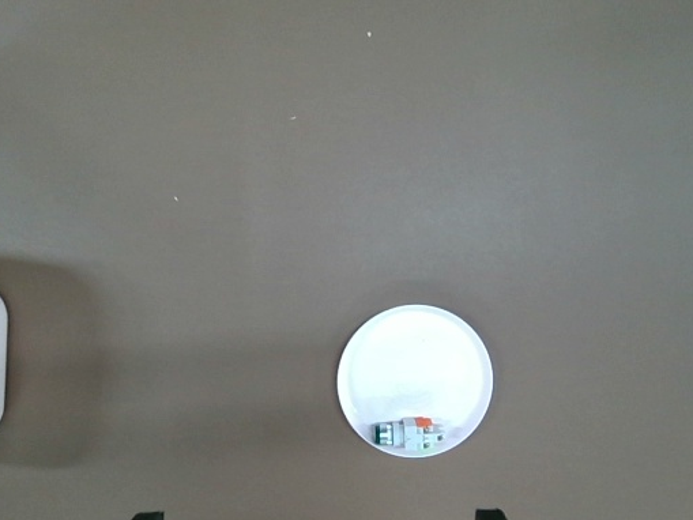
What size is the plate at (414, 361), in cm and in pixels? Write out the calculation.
Real size ≈ 18.4 cm
Opposite edges: (338, 381), (492, 381)
Apparent size = 492 - 338 = 154 px
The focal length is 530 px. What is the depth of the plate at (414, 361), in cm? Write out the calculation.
Depth = focal length × real size / apparent size = 530 × 18.4 / 154 = 63.3 cm
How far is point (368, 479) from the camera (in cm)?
65.8
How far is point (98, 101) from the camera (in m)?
0.61
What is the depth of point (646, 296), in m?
0.63
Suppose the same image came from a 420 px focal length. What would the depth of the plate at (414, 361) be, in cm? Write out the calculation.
Depth = focal length × real size / apparent size = 420 × 18.4 / 154 = 50.2 cm
